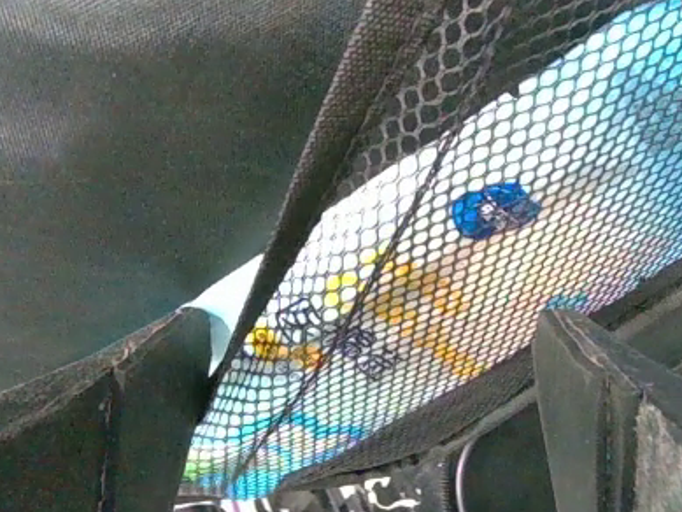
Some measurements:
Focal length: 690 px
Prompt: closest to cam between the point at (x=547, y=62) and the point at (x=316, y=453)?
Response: the point at (x=547, y=62)

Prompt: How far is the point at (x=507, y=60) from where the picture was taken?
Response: 4.3 in

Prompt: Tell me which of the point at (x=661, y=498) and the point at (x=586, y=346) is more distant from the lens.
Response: the point at (x=586, y=346)

